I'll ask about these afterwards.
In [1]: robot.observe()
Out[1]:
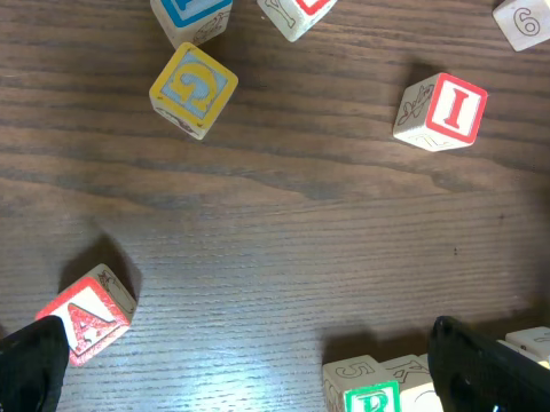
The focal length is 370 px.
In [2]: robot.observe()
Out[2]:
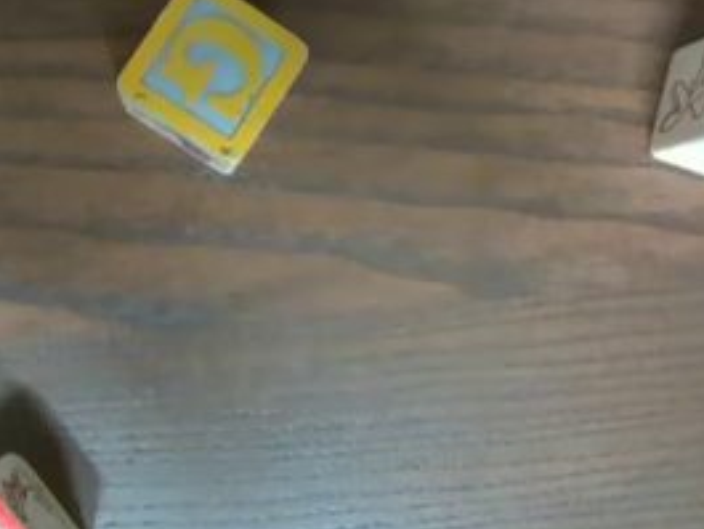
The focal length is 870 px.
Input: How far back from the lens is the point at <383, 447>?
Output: 21.7 centimetres.
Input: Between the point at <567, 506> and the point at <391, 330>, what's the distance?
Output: 6.5 centimetres.
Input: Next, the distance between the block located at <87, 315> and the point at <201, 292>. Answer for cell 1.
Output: 5.9 centimetres.
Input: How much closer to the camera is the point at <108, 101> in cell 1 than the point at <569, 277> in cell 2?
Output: 4.2 centimetres.
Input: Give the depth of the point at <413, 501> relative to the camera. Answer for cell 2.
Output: 21.9 centimetres.
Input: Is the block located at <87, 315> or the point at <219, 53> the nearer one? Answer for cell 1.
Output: The block located at <87, 315>.
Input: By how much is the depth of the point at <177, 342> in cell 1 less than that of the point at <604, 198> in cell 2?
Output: 3.2 centimetres.
